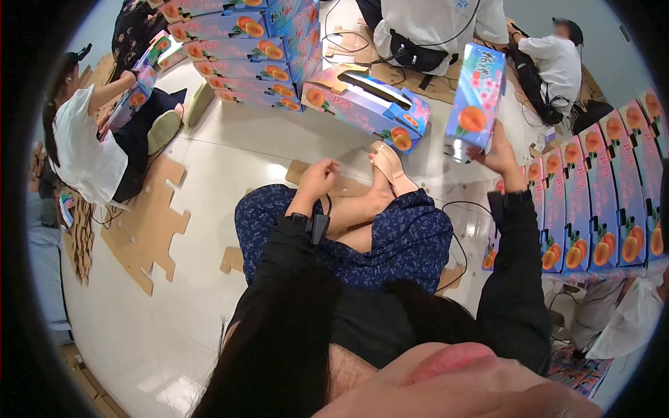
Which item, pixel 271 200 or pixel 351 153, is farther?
pixel 351 153

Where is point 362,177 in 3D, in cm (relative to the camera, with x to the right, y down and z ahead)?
(3.6, -10.1, 72.0)

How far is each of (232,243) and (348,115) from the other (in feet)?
1.858

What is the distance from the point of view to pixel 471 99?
0.341m

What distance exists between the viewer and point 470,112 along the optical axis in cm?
34.5

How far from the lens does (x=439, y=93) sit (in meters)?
0.809

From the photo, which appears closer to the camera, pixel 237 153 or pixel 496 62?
pixel 496 62

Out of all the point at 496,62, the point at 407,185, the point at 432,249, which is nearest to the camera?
the point at 496,62

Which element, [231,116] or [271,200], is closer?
[271,200]

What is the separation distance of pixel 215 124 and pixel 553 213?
4.133 ft

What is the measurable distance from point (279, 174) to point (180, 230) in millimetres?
457

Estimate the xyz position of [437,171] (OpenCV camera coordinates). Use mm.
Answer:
(326, -133, 761)

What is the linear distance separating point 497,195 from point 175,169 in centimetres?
107.3

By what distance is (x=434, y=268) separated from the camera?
525mm

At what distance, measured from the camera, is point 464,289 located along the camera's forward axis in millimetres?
707

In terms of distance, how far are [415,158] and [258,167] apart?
57.8cm

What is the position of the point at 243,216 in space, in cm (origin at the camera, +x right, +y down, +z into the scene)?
(-25.0, 2.3, 44.7)

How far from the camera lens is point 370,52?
2.703 ft

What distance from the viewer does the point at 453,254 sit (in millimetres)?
706

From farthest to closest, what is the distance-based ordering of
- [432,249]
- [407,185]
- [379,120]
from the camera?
[407,185]
[379,120]
[432,249]

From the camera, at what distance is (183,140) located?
0.680 meters

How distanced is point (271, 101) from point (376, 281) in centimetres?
73.1

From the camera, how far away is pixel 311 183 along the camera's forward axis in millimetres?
486
